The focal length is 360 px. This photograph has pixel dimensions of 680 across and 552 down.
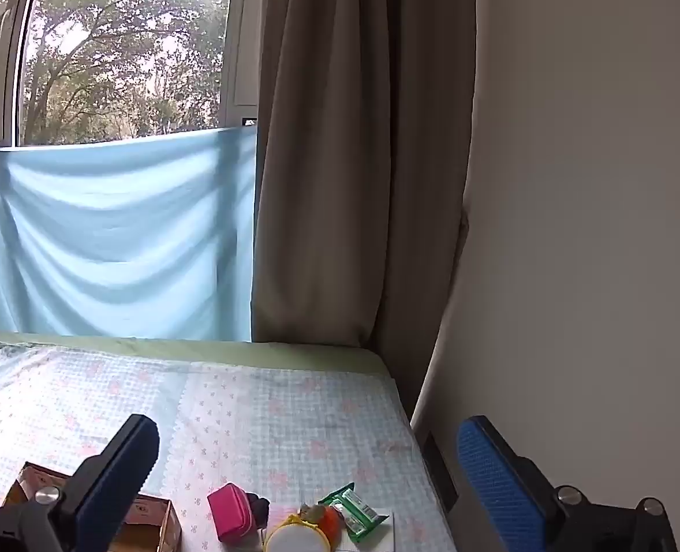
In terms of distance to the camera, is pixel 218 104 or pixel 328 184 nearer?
pixel 328 184

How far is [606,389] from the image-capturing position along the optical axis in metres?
0.422

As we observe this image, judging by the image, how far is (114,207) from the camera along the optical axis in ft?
3.317

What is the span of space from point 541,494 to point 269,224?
90.3cm

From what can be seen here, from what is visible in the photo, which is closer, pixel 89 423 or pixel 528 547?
pixel 528 547

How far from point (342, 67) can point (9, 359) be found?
1272 mm

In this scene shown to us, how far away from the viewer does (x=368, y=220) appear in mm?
921

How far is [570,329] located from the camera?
20.83 inches

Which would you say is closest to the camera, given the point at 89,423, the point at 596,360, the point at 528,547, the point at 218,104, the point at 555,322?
the point at 528,547

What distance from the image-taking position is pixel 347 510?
512 millimetres

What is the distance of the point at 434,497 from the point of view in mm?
579

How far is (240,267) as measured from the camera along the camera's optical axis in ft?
3.864

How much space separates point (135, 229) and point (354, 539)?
1.105 metres

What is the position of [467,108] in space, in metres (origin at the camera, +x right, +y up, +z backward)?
(0.341, 0.446, -0.821)

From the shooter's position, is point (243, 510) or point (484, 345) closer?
point (243, 510)

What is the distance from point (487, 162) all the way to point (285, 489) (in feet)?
2.852

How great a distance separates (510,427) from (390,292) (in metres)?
0.510

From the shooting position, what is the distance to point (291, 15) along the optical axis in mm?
706

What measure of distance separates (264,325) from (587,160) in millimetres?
954

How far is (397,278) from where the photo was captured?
100.1 centimetres

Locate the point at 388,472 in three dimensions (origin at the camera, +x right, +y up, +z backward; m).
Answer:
(0.108, -0.396, -0.640)

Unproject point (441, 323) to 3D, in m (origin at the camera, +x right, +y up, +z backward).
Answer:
(0.301, -0.134, -1.017)

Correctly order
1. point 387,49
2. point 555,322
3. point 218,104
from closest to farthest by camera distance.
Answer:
point 555,322 → point 387,49 → point 218,104
